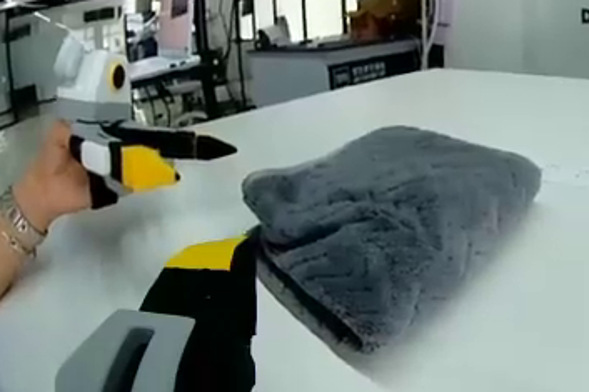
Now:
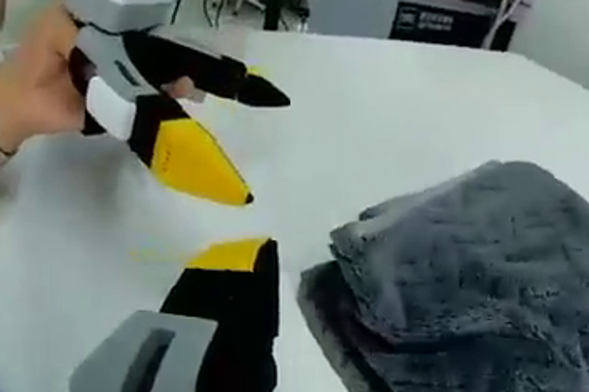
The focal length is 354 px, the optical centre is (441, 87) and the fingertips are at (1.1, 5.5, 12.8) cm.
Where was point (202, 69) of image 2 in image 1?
[163, 142]
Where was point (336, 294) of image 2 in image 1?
[261, 237]
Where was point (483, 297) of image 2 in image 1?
[344, 202]
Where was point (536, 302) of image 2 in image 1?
[382, 197]
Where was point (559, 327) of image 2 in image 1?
[400, 208]
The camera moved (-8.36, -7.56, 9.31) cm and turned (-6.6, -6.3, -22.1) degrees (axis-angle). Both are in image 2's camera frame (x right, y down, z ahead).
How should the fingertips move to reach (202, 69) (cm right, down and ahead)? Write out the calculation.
In image 1: (163, 142)
Lens distortion: too large to triangulate
Estimated depth ≈ 21.3 cm
Right of the camera ≈ -17.3 cm
Down from the camera ≈ -1.3 cm
Offset = (right, down, depth) − fingertips = (-17.3, -1.3, 21.3) − (1.1, 5.5, 12.8) = (-18.4, -6.8, 8.5) cm
Would the fingertips close on that exact spot? no
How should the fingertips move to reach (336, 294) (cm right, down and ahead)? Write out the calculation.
In image 1: (261, 237)
Lens distortion: too large to triangulate
Estimated depth ≈ 15.7 cm
Right of the camera ≈ -5.6 cm
Down from the camera ≈ 10.9 cm
Offset = (right, down, depth) − fingertips = (-5.6, 10.9, 15.7) − (1.1, 5.5, 12.8) = (-6.7, 5.4, 2.9) cm
Would the fingertips close on that exact spot? no
